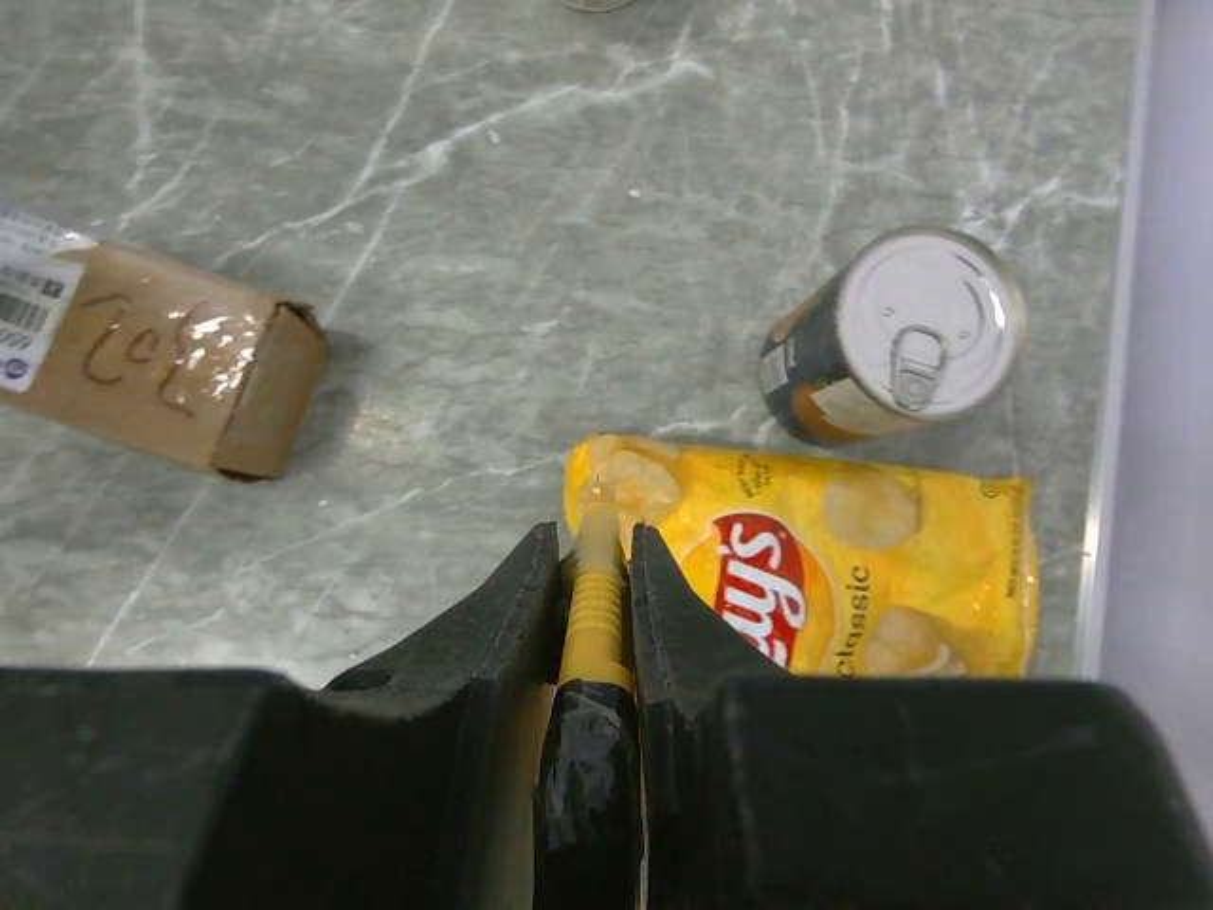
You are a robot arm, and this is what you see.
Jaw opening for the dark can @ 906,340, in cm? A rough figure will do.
7 cm.
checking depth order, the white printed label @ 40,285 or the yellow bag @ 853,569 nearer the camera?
The white printed label.
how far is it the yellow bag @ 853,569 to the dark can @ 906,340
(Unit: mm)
121 mm.
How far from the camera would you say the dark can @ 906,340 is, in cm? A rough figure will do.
28 cm.
